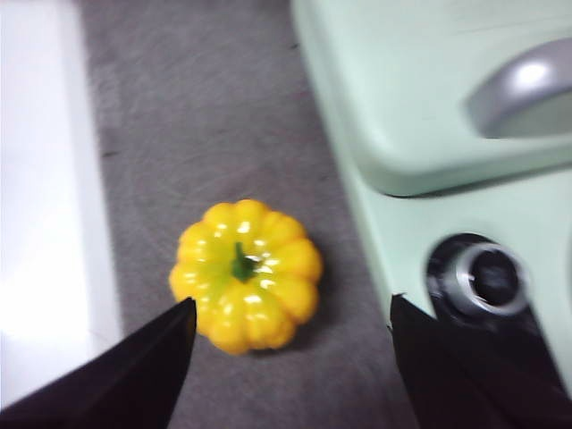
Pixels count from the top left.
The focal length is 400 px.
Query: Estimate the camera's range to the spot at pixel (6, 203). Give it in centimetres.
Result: 25.8 centimeters
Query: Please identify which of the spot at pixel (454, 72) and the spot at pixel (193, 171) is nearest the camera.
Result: the spot at pixel (454, 72)
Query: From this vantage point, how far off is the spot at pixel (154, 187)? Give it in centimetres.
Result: 26.7 centimeters
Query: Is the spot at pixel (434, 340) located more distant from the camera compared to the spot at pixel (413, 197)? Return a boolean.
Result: false
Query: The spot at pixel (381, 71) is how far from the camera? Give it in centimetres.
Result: 20.2 centimeters
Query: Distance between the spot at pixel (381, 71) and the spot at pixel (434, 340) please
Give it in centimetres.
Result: 15.0 centimeters
